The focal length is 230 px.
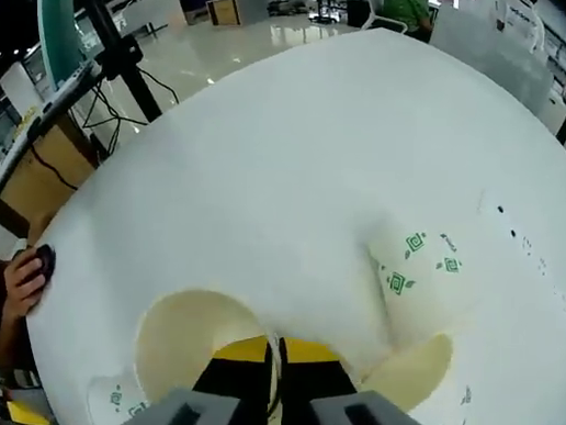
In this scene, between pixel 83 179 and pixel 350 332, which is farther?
pixel 83 179

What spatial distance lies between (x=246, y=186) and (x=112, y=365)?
236 millimetres

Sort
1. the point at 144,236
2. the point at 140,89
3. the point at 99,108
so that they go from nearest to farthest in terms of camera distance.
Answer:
the point at 144,236 < the point at 140,89 < the point at 99,108

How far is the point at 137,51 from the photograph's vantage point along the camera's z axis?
0.904 feet

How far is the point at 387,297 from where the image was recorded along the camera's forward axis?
0.14 m

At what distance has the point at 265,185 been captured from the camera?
0.23 m

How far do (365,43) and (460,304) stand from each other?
24.52 inches

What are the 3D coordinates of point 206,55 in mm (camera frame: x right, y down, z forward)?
(-1007, -2165, 2501)

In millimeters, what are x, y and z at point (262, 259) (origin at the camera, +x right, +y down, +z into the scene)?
(-17, 40, 191)

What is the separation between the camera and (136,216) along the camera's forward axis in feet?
0.76

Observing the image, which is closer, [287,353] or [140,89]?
[287,353]

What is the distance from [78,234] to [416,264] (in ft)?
1.26

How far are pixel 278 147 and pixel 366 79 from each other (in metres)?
0.23

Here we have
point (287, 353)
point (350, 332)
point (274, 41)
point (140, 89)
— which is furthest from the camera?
point (274, 41)

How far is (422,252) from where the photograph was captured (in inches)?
4.74

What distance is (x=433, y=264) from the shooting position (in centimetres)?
11.3

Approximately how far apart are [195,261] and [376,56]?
534mm

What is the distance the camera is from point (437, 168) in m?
0.23

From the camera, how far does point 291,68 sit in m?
0.38

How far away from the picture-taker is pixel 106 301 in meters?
0.18

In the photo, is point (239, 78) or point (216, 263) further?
point (239, 78)

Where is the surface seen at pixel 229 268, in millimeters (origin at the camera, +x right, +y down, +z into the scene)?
(-45, 48, 190)

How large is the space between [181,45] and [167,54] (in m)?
0.35
